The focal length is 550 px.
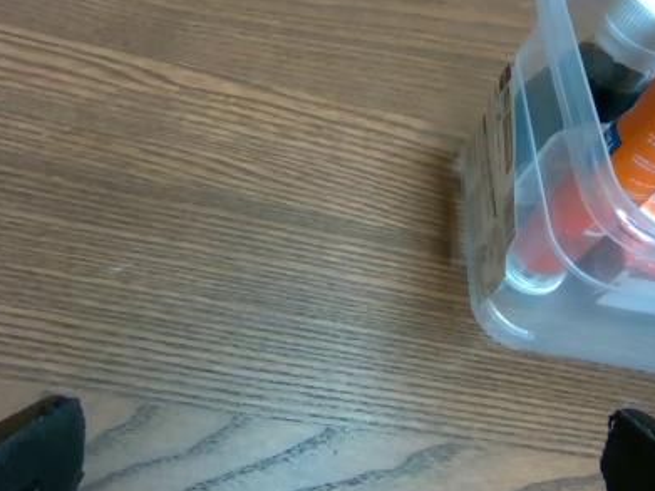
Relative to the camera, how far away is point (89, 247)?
206 mm

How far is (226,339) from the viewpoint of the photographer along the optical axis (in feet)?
0.662

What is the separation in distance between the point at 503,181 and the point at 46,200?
0.578 feet

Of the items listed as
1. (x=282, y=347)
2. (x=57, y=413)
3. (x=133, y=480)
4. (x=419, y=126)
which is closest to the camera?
(x=57, y=413)

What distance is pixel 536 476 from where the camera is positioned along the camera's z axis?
8.02 inches

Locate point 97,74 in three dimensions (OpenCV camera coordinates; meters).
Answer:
(-0.105, -0.078, 0.249)

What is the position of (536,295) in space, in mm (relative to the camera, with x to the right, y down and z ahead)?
(74, 18, 190)

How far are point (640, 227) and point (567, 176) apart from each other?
30 mm

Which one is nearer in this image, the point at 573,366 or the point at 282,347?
the point at 282,347

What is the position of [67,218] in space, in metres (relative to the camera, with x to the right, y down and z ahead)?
(-0.099, -0.010, 0.210)

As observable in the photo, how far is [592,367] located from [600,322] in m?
0.051

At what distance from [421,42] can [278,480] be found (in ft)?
0.839

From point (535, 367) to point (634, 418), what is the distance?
0.149 metres

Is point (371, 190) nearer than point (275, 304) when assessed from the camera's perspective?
No

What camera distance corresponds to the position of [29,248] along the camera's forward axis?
20.0 centimetres

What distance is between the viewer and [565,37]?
18.3cm

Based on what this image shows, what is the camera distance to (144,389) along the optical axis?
0.608 ft

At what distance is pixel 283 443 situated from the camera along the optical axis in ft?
0.616

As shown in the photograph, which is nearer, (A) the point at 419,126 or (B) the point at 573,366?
(B) the point at 573,366

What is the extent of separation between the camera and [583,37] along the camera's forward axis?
222mm

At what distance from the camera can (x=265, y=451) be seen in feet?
0.608

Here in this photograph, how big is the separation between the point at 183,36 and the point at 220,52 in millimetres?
21

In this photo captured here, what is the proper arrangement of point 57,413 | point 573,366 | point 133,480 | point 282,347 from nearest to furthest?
point 57,413 → point 133,480 → point 282,347 → point 573,366
